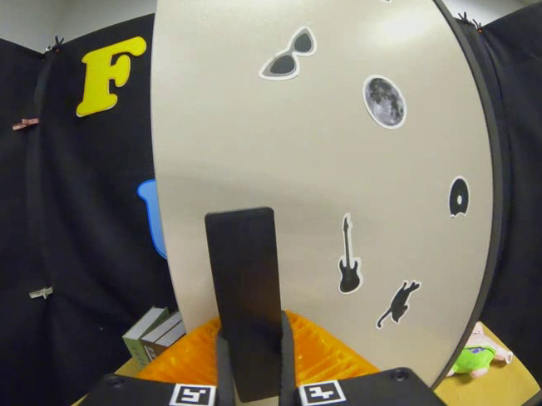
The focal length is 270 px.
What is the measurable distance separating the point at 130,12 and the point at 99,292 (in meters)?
1.29

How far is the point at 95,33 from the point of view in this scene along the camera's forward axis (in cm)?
71.8

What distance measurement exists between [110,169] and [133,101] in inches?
10.47

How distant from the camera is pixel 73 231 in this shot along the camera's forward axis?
2.530 ft

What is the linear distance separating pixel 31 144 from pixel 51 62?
0.44 m

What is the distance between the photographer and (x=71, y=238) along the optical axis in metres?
0.78

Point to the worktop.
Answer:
(483, 390)

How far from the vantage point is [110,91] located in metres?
0.74

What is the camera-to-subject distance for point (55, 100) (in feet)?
2.42

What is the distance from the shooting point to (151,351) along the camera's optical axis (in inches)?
17.31

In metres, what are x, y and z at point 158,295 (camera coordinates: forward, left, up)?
(0.795, 0.366, -0.354)

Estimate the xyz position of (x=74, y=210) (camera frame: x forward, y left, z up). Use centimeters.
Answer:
(76.2, 67.3, -3.4)

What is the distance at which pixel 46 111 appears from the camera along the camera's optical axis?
0.74 m

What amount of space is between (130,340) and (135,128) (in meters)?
0.69

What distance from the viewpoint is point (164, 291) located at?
2.601 ft
